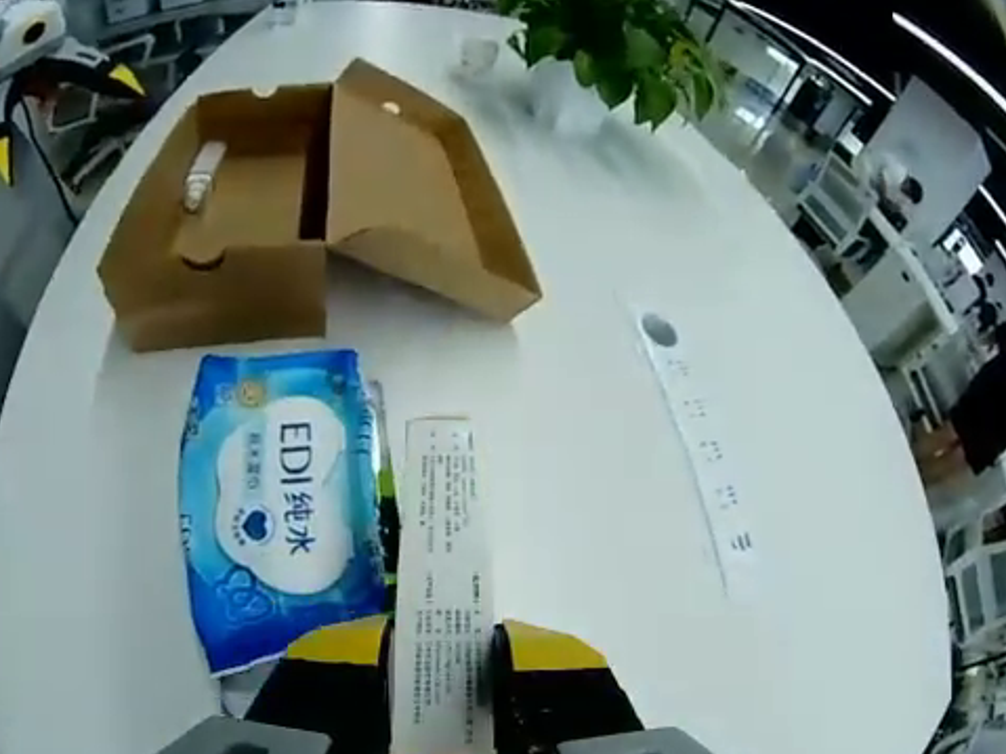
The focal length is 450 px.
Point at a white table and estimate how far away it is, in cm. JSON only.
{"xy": [570, 421], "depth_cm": 32.3}
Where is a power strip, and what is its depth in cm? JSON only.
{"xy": [692, 437], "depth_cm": 34.1}
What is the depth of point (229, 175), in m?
0.39
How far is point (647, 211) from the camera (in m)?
0.52
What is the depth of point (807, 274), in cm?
60.5
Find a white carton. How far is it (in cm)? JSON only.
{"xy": [442, 578], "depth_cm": 11.7}
